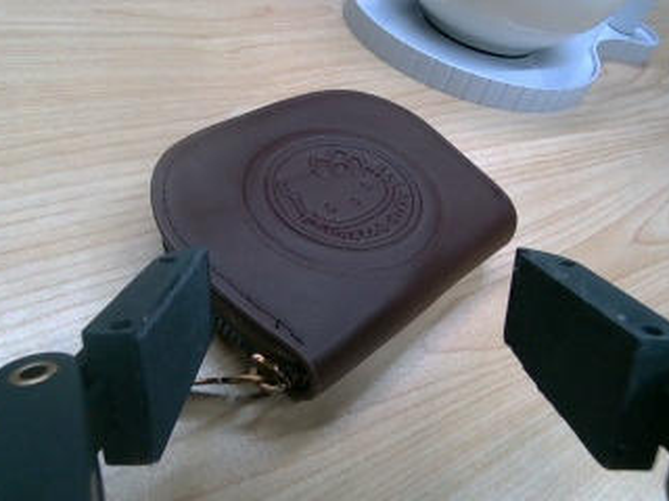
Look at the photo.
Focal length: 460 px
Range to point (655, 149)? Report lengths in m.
0.270 metres
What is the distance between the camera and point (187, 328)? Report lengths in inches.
3.2 inches
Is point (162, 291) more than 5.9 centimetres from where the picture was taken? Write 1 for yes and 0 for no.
1
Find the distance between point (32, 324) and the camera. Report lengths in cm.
11.8 centimetres
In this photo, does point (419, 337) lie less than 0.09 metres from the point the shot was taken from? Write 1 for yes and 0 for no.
0
